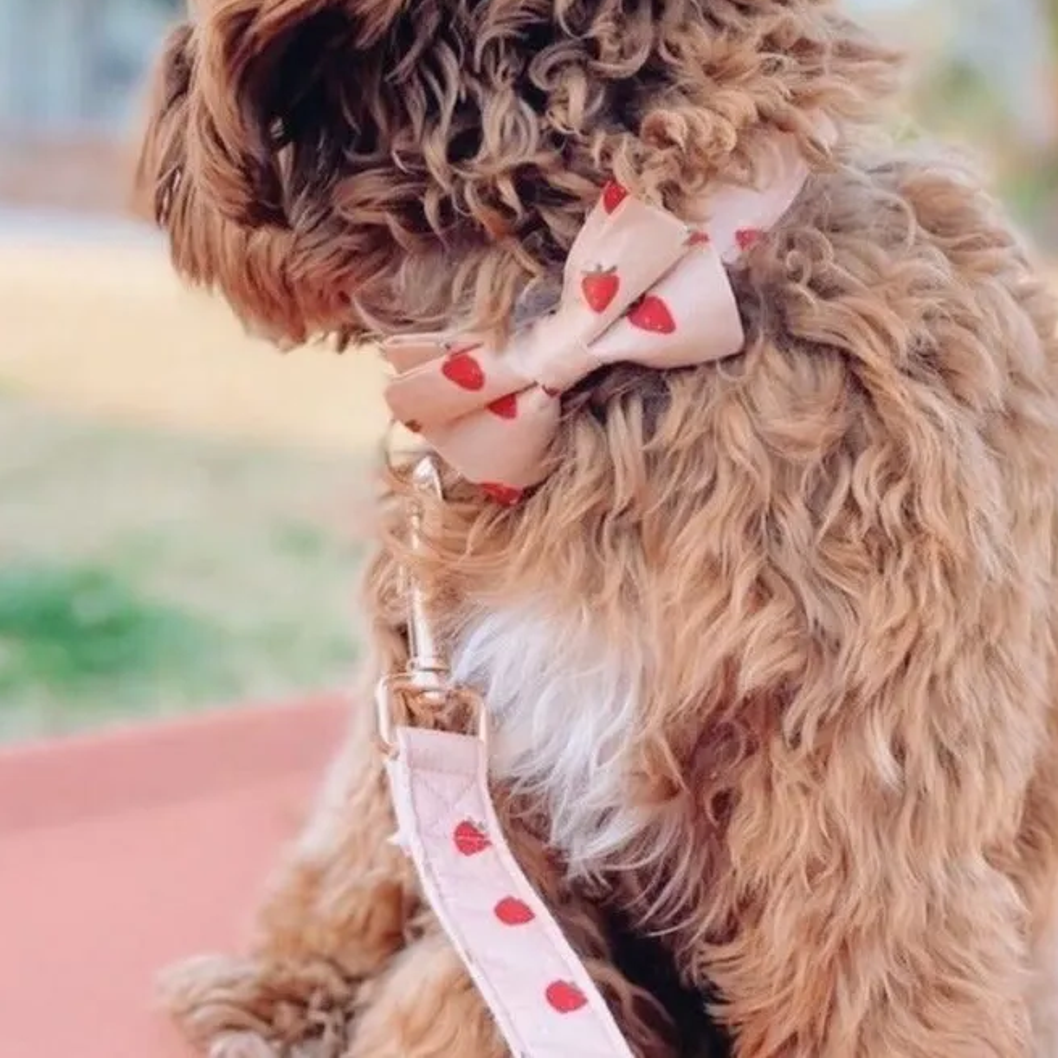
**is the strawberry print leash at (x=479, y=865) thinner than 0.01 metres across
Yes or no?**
No.

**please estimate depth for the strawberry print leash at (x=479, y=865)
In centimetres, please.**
71.7

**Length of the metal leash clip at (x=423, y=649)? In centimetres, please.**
7.4

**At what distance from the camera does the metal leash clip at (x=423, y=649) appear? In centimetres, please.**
71.9

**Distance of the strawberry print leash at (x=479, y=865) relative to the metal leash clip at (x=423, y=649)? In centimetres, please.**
5.4

